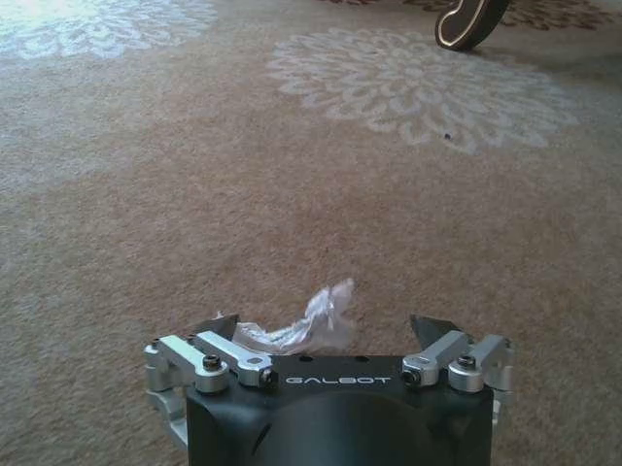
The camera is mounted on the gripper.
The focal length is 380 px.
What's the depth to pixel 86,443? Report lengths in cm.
Close to 18.0 cm.

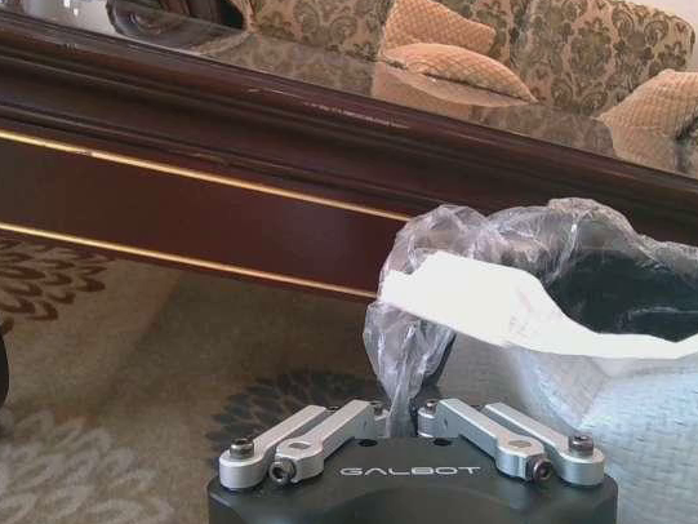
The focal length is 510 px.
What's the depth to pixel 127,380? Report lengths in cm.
Close to 77.8 cm.

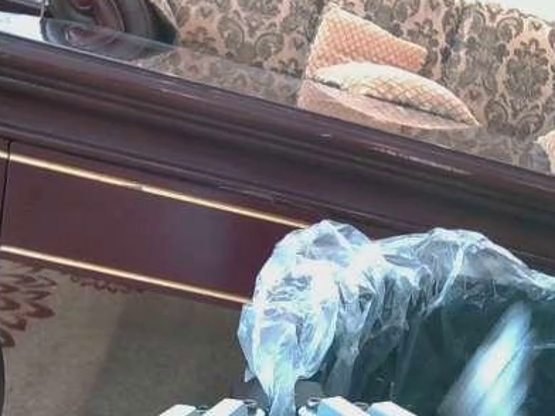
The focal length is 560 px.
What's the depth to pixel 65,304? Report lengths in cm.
Close to 102.0 cm.

